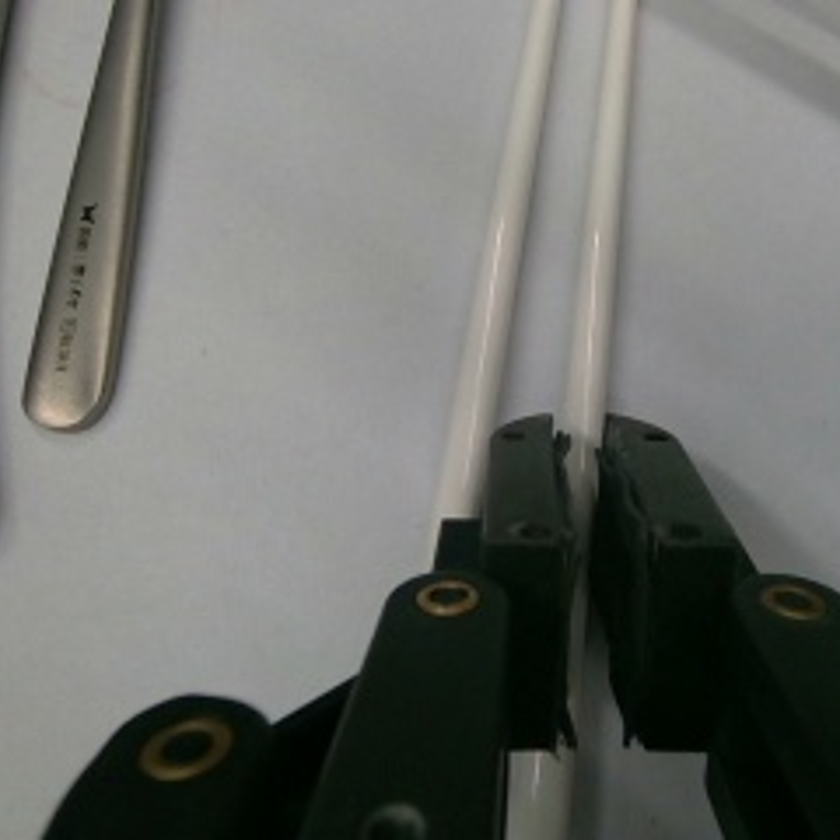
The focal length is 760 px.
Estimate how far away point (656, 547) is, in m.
0.071
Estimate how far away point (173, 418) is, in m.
0.118
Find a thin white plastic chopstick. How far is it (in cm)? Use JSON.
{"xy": [533, 778], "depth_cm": 8.3}
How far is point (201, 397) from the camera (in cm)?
11.9
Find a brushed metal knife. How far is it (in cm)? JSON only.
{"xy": [82, 323], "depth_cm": 12.2}
